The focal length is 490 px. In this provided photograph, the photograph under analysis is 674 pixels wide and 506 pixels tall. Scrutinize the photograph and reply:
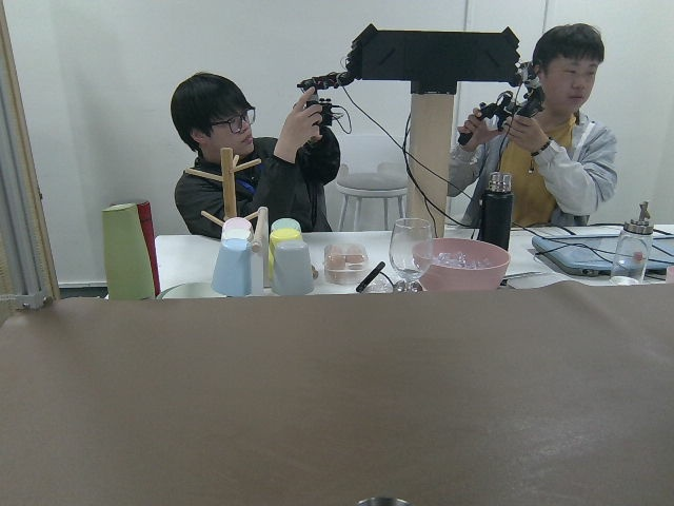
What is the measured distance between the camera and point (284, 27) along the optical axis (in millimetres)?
2367

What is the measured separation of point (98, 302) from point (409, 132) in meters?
0.946

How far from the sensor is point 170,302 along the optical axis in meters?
0.738

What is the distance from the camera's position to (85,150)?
2.405 meters

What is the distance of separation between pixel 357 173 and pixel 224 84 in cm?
124.1

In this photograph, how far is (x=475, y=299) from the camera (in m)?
0.763

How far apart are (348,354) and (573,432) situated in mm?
258

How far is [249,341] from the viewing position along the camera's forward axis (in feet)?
2.081

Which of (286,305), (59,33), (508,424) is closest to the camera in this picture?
(508,424)

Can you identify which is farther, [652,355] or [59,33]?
[59,33]

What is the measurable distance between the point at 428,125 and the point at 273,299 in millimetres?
759

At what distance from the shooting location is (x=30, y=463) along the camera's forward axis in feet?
1.403

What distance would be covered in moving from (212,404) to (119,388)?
11.0 centimetres

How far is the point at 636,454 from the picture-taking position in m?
0.445

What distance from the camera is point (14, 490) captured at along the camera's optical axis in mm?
397

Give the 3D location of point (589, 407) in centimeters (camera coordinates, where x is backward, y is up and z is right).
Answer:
(-51.1, -15.8, 26.3)

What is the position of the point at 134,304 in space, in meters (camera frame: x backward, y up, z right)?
(-0.730, -0.072, -0.303)

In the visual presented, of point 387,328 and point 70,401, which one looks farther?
point 387,328

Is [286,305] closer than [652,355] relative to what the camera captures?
No

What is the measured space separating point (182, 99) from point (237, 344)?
2.987ft

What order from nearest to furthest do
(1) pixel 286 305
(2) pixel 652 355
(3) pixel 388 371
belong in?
(3) pixel 388 371 → (2) pixel 652 355 → (1) pixel 286 305

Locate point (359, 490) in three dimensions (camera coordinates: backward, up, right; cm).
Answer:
(-40.4, -19.3, 1.8)

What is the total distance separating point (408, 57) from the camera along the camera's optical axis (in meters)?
1.230
